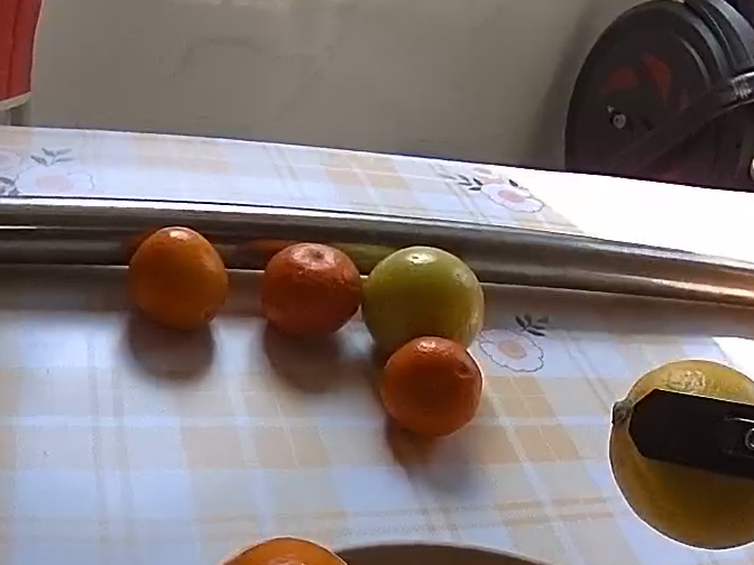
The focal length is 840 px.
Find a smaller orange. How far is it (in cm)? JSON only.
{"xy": [429, 388], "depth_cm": 29.4}
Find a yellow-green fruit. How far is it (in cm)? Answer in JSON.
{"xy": [422, 293], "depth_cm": 31.4}
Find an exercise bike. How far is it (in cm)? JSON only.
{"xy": [690, 90], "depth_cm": 113.7}
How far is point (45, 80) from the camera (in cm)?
130.8
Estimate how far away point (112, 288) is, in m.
0.34
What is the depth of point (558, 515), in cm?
29.1
